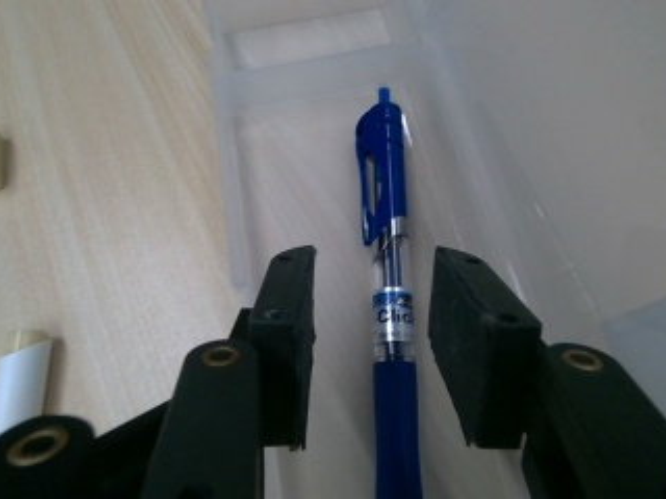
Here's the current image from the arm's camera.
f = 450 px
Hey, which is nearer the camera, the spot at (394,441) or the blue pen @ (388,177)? It looks like the spot at (394,441) is nearer.
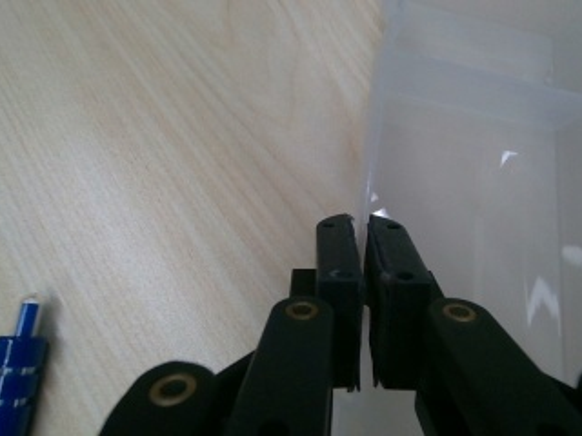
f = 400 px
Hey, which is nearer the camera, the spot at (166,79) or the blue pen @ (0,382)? It looks like the blue pen @ (0,382) is nearer.
